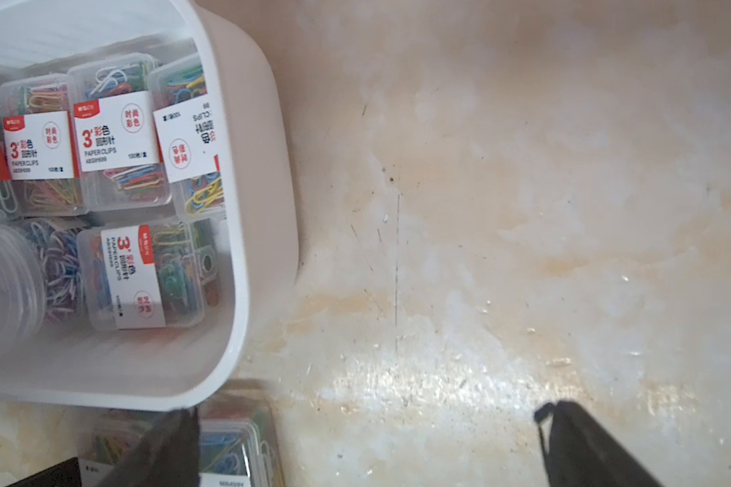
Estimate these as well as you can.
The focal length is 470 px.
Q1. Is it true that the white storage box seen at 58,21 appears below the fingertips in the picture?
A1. no

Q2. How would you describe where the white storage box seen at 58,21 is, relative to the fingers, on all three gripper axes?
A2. 13.9 centimeters to the left, then 5.4 centimeters up, then 15.2 centimeters forward

